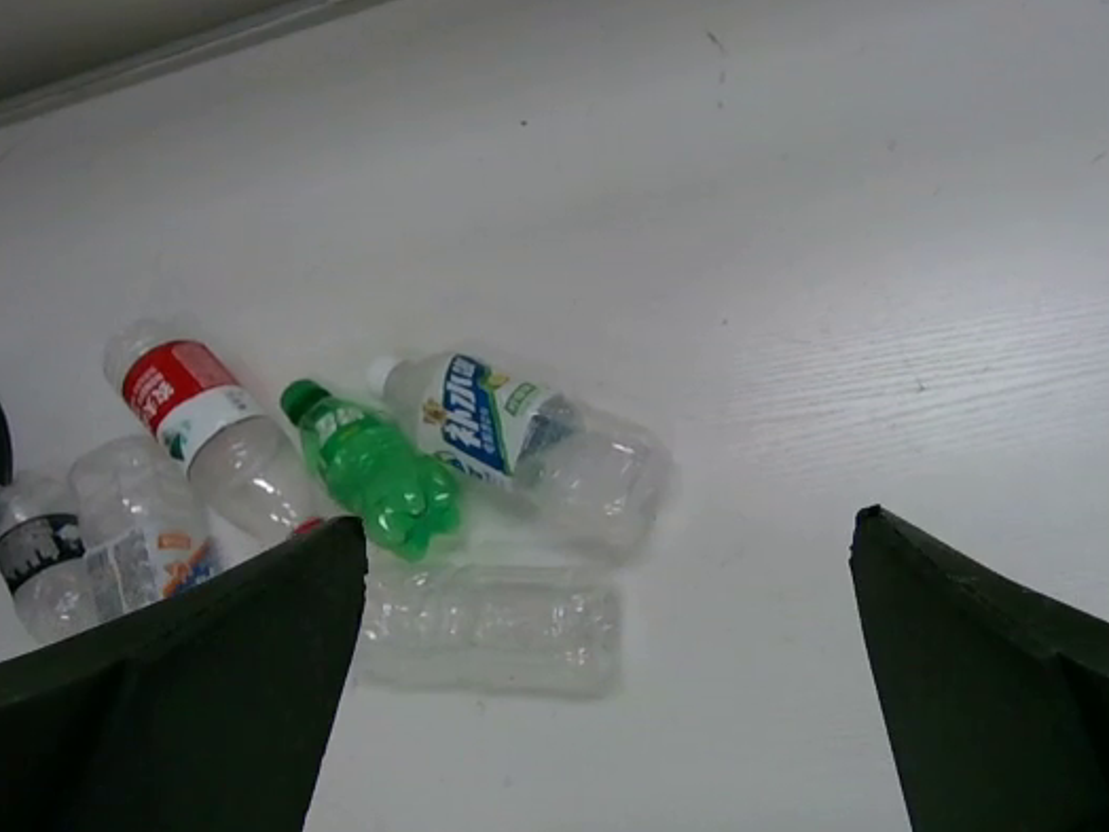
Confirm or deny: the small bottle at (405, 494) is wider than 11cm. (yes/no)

No.

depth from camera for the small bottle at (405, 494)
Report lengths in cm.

The camera is 48.8cm from the small bottle at (405, 494).

